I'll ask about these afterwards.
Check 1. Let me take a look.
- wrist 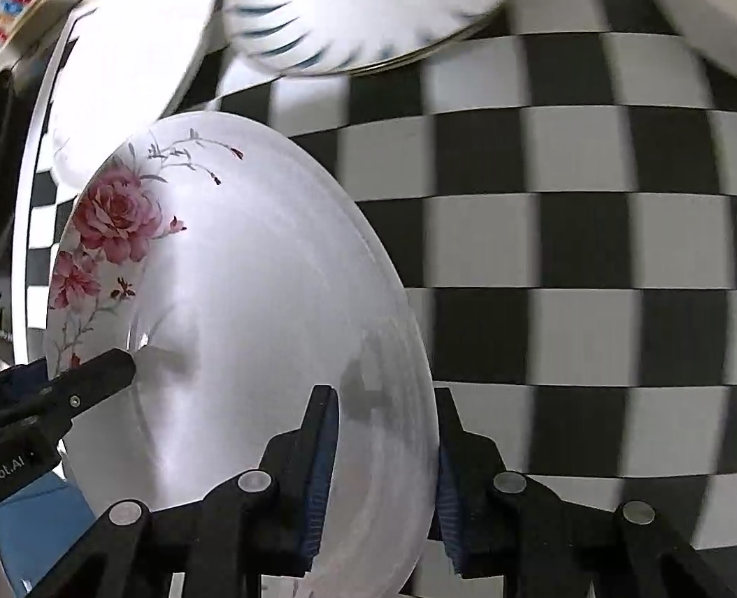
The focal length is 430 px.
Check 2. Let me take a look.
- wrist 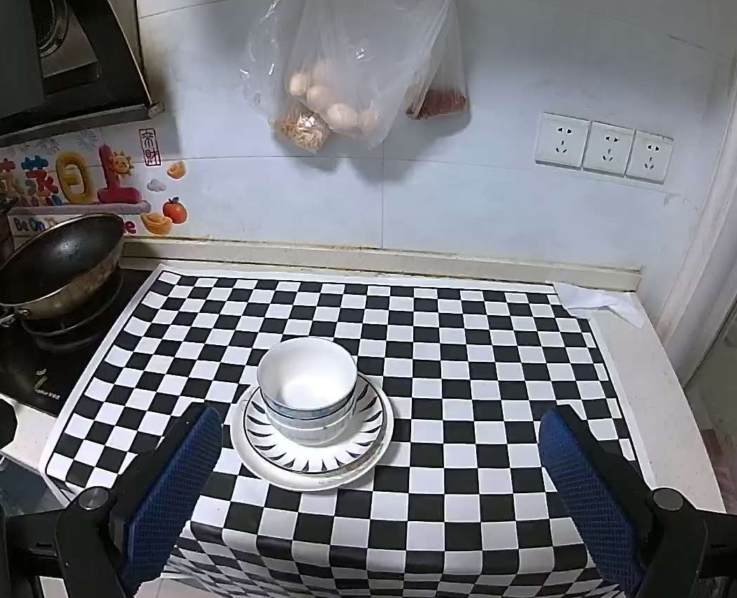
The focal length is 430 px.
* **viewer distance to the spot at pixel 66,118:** 60.8 cm
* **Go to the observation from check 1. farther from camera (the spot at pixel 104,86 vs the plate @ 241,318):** The spot at pixel 104,86
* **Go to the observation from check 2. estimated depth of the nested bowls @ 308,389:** 47.5 cm
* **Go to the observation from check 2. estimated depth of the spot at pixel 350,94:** 56.8 cm
